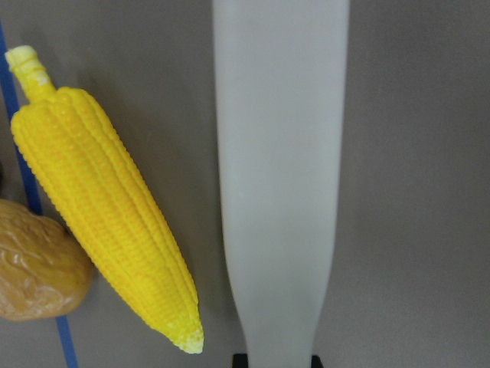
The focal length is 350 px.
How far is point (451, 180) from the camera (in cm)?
20.2
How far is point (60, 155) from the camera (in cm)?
18.5
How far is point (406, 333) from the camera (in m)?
0.234
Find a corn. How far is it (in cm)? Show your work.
Pixel: (99, 214)
Edge pixels: (12, 49), (196, 353)
Size in pixels = √((196 - 12)² + (353 - 49)²) = 355 px
Actual size ≈ 21.1 cm
Distance = focal length × actual size / size in pixels = 350 × 21.1 / 355 = 20.8 cm
